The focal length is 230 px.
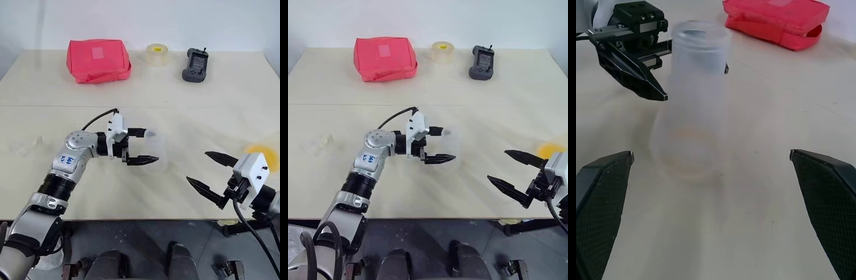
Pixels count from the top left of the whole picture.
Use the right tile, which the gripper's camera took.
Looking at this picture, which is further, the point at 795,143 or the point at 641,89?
the point at 795,143

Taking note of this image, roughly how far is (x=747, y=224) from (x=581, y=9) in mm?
284

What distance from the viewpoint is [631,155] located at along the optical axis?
0.093 meters

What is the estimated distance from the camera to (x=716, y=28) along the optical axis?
0.619ft

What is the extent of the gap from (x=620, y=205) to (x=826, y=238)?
72 mm

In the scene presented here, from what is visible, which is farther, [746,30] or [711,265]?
[746,30]

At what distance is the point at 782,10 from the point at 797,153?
57.4 centimetres

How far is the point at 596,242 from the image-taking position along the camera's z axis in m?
0.064

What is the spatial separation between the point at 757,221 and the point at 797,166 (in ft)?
0.412

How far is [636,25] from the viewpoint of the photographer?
0.209 meters

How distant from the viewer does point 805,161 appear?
0.304 feet

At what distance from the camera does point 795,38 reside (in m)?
0.531

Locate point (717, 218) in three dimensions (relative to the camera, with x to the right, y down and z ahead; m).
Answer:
(0.001, 0.070, 0.208)

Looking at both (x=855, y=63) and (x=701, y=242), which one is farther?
(x=855, y=63)

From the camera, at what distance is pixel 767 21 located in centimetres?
53.4

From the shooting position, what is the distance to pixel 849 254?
0.067 metres

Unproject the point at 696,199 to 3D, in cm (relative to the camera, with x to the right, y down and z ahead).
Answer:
(-1.9, 5.7, 21.8)
